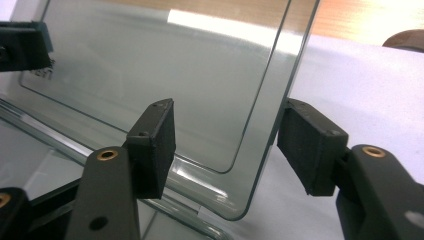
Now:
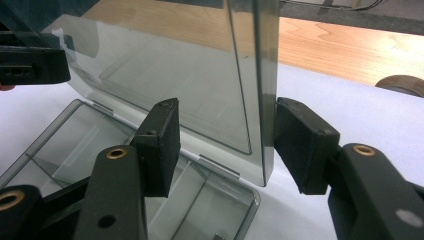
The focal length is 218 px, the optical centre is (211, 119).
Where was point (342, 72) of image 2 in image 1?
[338, 32]
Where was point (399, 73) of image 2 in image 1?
[411, 28]
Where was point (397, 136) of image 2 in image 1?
[419, 114]
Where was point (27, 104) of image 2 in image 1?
out of view
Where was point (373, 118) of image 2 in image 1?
[385, 91]
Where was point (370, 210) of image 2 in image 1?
on the gripper
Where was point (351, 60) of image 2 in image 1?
[348, 15]
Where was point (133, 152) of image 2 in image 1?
on the gripper
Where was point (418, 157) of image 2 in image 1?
out of view
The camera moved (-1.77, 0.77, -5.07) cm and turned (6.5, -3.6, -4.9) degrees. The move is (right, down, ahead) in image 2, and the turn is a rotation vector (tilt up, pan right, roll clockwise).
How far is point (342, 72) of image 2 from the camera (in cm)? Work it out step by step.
Match in image 1: (338, 32)
Lens distortion: small
Without the rotation = (338, 32) rotated by (-6.5, 3.6, 4.9) degrees = (358, 68)
Shift in x = 358 - 342 = 16 px
Pixels from centre = 358 - 211 = 147 px
Depth = (focal length × move right - pixels from centre × move ahead) / shift = (218 × (-1.77) - 147 × (-5.07)) / 16 = (-385.86 - (-745.29)) / 16 = 359.43 / 16 = 22.5 cm
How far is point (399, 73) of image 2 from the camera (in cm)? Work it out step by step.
Match in image 1: (411, 28)
Lens distortion: small
Without the rotation = (411, 28) rotated by (-6.5, 3.6, 4.9) degrees = (436, 69)
Shift in x = 436 - 399 = 37 px
Pixels from centre = 436 - 211 = 225 px
Depth = (focal length × move right - pixels from centre × move ahead) / shift = (218 × (-1.77) - 225 × (-5.07)) / 37 = (-385.86 - (-1140.75)) / 37 = 754.89 / 37 = 20.4 cm
